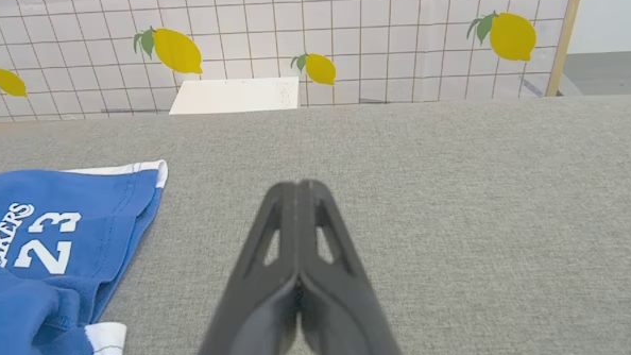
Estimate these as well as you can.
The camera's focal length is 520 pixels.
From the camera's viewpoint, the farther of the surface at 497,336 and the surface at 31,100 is the surface at 31,100.
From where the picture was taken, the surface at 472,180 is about 34.4 centimeters away.
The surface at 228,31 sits 88.3 centimeters from the camera.
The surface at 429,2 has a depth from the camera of 86.0 centimeters.
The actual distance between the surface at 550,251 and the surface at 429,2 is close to 66.2 centimeters.
